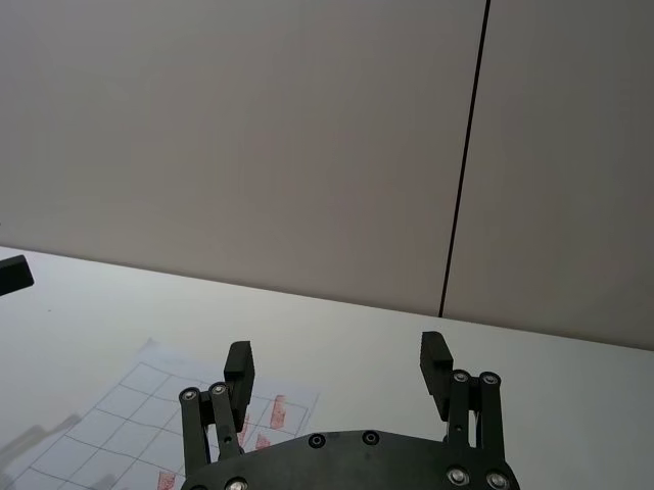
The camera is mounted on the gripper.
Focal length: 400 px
Measure how much further back point (x=31, y=256) is relative to point (x=339, y=265). No need to be exact.
Answer:
10 centimeters
Where along the depth axis is point (x=401, y=85), counting from the camera? No need to be exact.
Answer:
44 centimeters
Determine whether point (x=170, y=82) or point (x=620, y=429) is closer to the camera.
Answer:
point (x=620, y=429)
Which is at less depth: point (x=39, y=296) or point (x=568, y=380)?
Answer:
point (x=568, y=380)
what is distance between point (x=568, y=380) and point (x=31, y=256)
No need to be exact.
Answer:
79 centimeters
Estimate how far point (x=39, y=296) lies from point (x=170, y=82) in the physical scene. No need to be exact.
Answer:
34 centimeters
How much is the distance from point (x=401, y=85) to point (x=620, y=429)? No need to be exact.
Answer:
41 centimeters
